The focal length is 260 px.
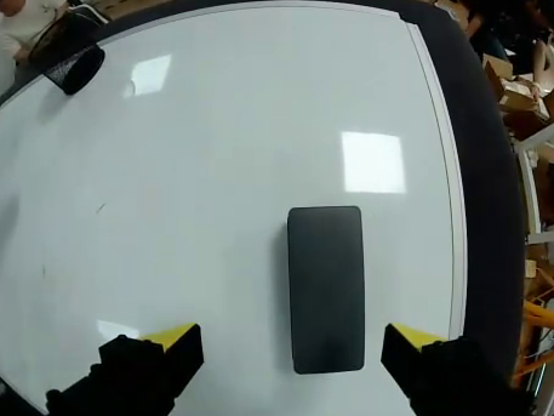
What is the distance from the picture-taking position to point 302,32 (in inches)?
9.35

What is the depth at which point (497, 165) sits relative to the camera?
0.197 meters

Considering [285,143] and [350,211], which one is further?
[285,143]

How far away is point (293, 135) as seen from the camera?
8.29 inches

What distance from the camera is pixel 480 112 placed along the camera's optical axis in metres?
0.210

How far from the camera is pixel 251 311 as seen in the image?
0.608 feet

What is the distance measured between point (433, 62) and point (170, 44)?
312 mm

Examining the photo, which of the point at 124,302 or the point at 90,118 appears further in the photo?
the point at 90,118

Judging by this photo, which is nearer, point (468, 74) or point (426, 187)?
point (426, 187)

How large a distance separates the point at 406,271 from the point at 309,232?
96mm

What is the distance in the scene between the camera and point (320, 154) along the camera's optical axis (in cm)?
20.6

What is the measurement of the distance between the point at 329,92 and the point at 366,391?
0.878ft

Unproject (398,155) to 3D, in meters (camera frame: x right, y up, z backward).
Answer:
(0.105, 0.048, -0.202)

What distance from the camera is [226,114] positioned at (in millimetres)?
219

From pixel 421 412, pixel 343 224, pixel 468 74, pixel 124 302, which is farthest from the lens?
pixel 468 74

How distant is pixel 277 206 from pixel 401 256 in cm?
10.9

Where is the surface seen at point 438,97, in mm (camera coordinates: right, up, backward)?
(167, 123, -214)

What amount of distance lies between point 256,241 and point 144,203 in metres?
0.108

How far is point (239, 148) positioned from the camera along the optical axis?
211 mm

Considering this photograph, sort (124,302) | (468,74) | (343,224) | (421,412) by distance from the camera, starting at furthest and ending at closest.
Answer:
(468,74), (124,302), (343,224), (421,412)

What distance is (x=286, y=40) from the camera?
235 mm

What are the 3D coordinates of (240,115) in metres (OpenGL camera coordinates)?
(-0.033, 0.083, -0.218)

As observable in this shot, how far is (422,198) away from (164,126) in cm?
24.4
